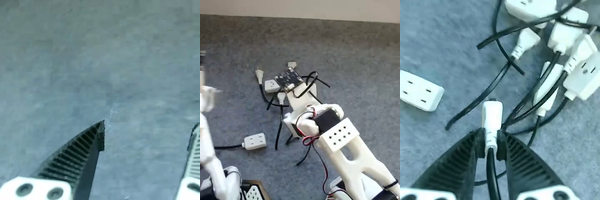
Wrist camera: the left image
Is the bare grey worktop near (x=105, y=62) at less than 0.4 m from the camera? Return JSON.
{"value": true}

Compare the depth of the point at (x=96, y=111) and the point at (x=70, y=14); which is closer to the camera? Return JSON.
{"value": "point at (x=96, y=111)"}

Distance of the point at (x=158, y=57) from camera < 0.2 m? Return JSON.
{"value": false}

How far away does the point at (x=0, y=180) sit from the point where this was shot, in meters? Return JSON.
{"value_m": 0.286}

am i right that the point at (x=188, y=140) is further from camera than the point at (x=13, y=160)
Return JSON.
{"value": false}

distance from camera to the point at (x=41, y=94), in meters? Return JSON.
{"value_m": 0.305}

Between the point at (x=96, y=111) and the point at (x=158, y=57), how far is it, in meters? Return JSON.
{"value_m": 0.112}

